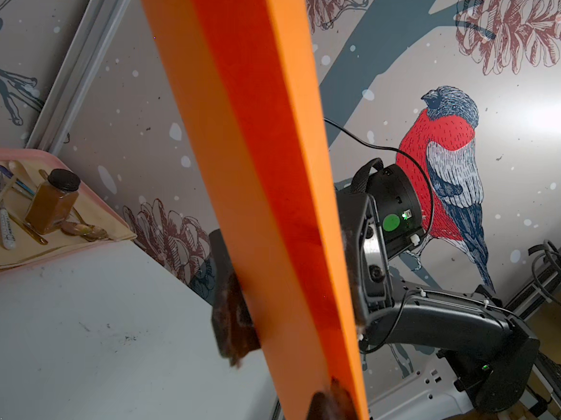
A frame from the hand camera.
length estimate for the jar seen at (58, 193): 11.5cm
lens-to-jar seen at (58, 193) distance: 54.0cm
